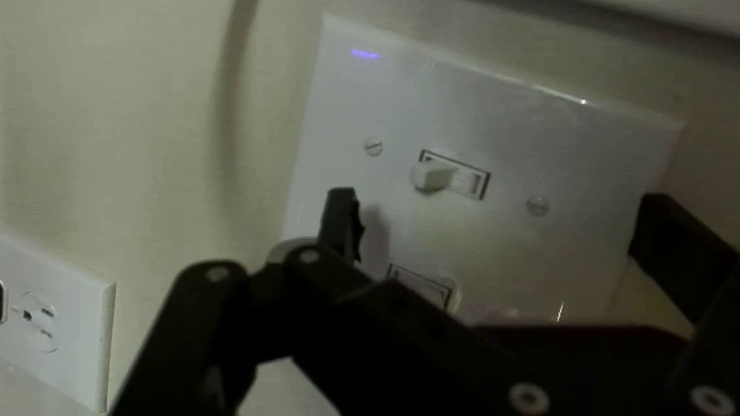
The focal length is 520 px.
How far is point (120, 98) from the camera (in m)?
0.225
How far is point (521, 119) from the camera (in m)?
0.165
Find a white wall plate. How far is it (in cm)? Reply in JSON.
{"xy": [574, 151], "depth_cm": 16.2}
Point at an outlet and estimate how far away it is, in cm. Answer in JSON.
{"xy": [49, 337], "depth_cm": 27.2}
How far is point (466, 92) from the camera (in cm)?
16.9
